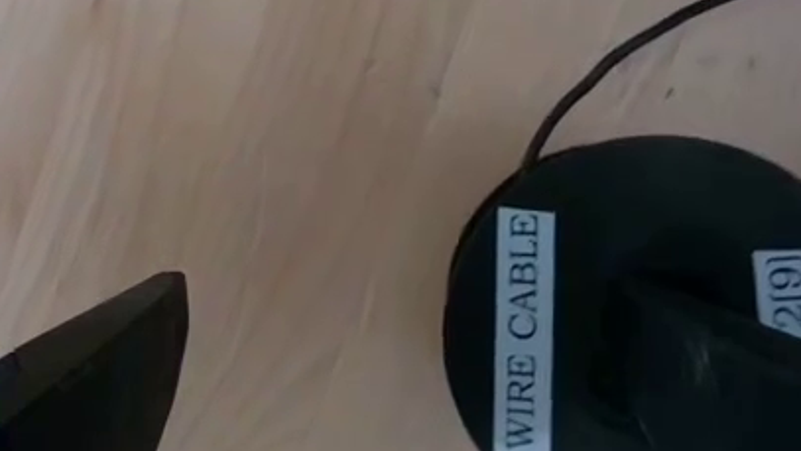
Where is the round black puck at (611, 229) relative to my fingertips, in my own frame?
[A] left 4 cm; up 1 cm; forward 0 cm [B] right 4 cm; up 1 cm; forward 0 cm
B
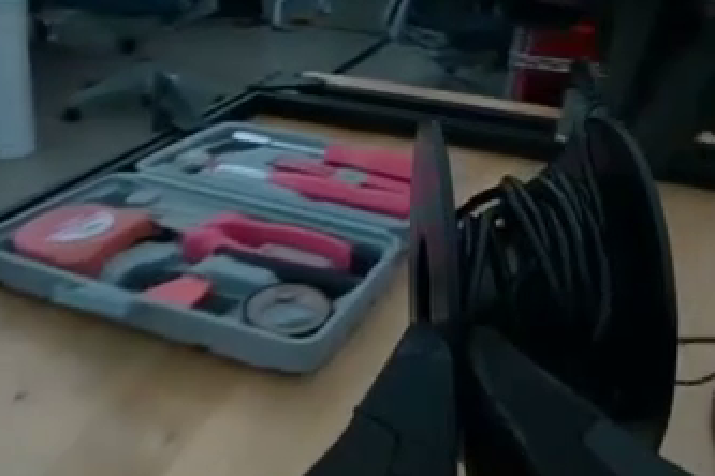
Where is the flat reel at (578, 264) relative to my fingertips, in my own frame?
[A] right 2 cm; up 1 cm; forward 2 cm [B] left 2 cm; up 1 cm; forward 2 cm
A
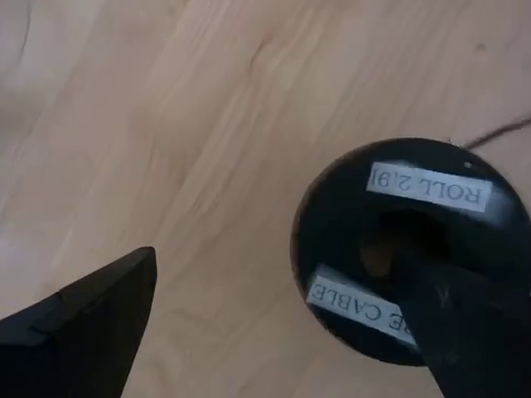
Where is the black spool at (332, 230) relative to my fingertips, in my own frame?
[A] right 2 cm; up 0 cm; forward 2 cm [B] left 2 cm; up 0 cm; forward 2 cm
A
